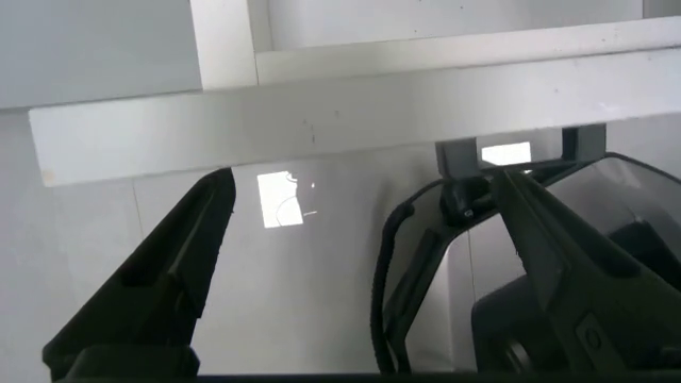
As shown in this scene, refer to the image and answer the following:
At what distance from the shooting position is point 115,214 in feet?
1.978

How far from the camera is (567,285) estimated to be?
81 millimetres

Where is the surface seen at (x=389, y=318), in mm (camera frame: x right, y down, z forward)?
(66, 166, 465)

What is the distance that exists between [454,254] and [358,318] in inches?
11.84

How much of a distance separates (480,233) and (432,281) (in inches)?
3.26

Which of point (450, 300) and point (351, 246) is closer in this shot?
point (450, 300)

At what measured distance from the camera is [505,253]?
0.424 metres

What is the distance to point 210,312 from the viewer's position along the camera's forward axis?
2.109ft

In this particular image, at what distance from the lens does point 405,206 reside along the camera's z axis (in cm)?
51.5

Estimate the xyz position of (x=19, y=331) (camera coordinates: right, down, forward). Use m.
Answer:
(-0.575, 0.243, 0.609)

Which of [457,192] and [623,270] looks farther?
[457,192]

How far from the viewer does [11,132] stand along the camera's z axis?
0.562m

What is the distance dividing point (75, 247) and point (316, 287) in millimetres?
434

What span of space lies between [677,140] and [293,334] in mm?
783

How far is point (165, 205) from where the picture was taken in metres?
0.615

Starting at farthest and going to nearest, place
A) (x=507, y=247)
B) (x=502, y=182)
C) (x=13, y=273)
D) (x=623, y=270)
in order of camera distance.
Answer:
(x=13, y=273) → (x=507, y=247) → (x=502, y=182) → (x=623, y=270)

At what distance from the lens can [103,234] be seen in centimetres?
60.5

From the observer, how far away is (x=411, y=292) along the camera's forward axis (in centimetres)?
44.0

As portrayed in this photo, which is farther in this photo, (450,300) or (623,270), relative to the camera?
(450,300)

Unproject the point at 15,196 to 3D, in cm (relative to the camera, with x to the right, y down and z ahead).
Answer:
(-55.3, 0.1, 57.8)

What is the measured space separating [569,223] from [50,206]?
0.750 metres

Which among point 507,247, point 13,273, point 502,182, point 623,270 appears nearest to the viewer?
point 623,270

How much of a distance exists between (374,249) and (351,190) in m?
0.116
